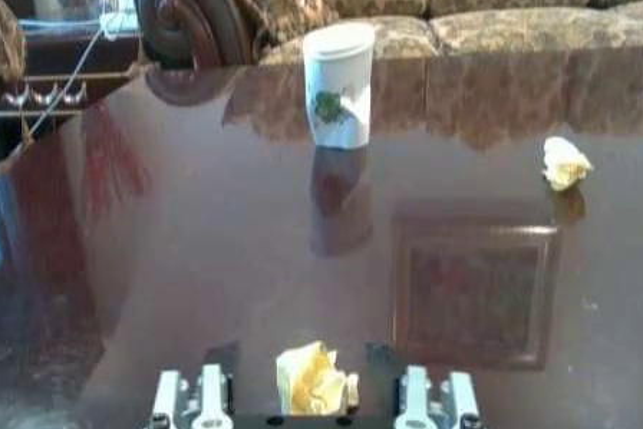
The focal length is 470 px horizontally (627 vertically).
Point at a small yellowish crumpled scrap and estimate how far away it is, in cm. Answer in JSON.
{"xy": [312, 378], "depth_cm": 19.8}
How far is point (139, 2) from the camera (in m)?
1.28
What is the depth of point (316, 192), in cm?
37.8
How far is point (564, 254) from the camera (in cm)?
27.9
